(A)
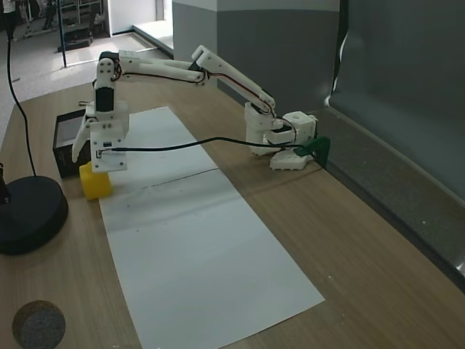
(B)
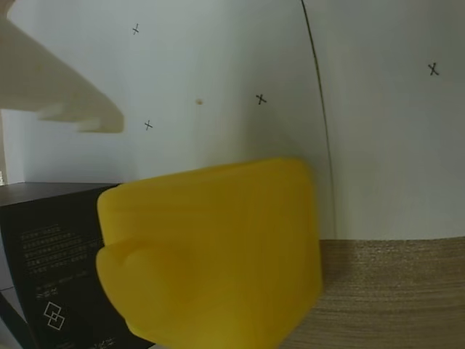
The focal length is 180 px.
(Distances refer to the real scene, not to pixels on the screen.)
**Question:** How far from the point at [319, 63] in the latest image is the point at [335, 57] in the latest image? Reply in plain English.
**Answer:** The estimated distance from the point at [319, 63] in the latest image to the point at [335, 57] in the latest image is 0.3 inches.

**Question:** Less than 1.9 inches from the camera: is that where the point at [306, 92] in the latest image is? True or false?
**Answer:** false

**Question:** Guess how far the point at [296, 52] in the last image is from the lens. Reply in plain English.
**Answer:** The photo places the point at [296, 52] in the last image at a depth of 3.8 inches.

